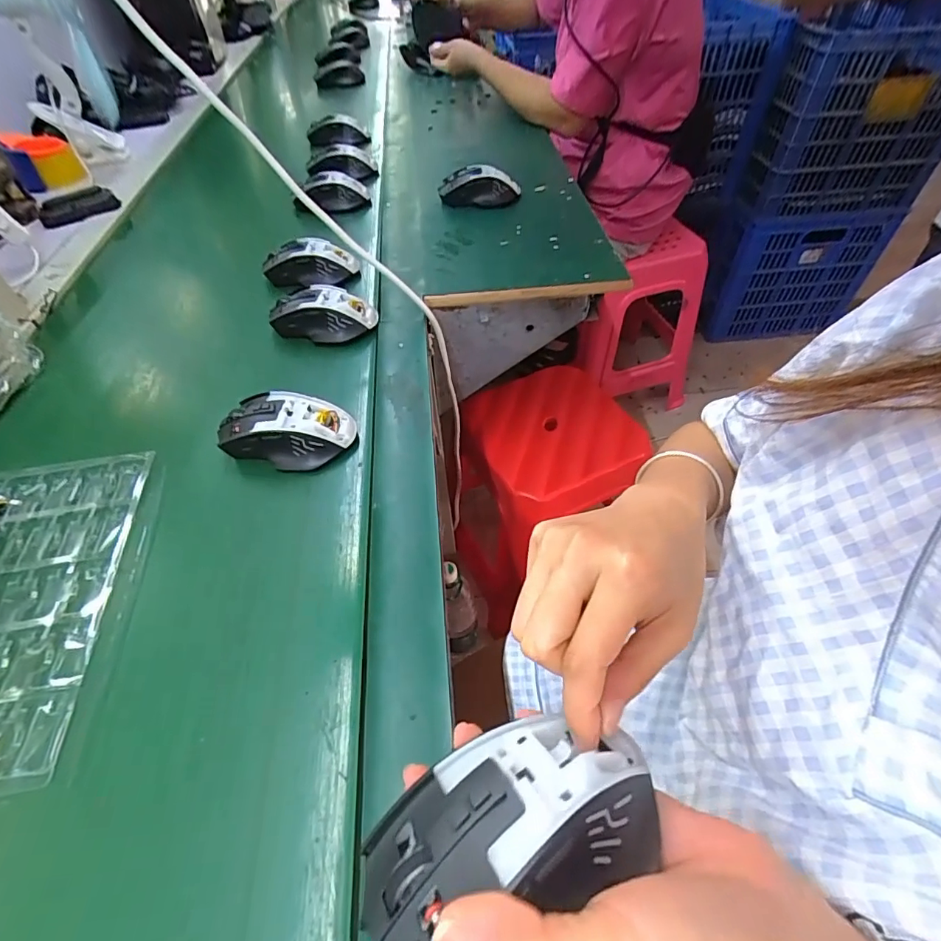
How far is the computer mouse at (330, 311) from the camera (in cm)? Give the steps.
Endpoints: (274, 305), (377, 325)
True size ≈ 11.3 cm
Size in the image = √((377 - 274)² + (325 - 305)²) = 105 px
Focal length ≈ 490 px
Depth = focal length × true size / size in the image = 490 × 11.3 / 105 = 52.7 cm
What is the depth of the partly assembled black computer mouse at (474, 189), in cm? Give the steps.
Endpoints: (438, 188), (520, 188)
True size ≈ 11.5 cm
Size in the image = 520 - 438 = 82 px
Depth = focal length × true size / size in the image = 490 × 11.5 / 82 = 68.7 cm
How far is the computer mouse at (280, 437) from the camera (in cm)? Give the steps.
Endpoints: (227, 415), (350, 448)
True size ≈ 11.0 cm
Size in the image = √((350 - 227)² + (448 - 415)²) = 127 px
Depth = focal length × true size / size in the image = 490 × 11.0 / 127 = 42.4 cm
